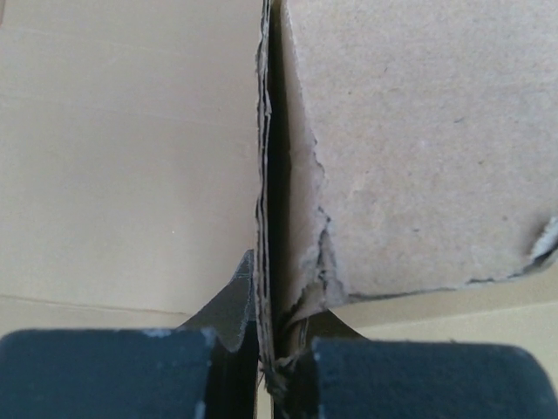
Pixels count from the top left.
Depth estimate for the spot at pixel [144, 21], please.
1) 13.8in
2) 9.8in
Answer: 1
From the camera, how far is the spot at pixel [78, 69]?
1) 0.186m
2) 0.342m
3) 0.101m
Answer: 2
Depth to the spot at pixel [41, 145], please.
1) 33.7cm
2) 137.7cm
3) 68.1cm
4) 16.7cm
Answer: 1
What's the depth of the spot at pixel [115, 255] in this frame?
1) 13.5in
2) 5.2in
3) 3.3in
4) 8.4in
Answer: 1
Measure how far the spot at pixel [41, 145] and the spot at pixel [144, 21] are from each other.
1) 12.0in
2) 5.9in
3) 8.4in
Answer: 2
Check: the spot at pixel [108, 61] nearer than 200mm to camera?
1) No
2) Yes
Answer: 1
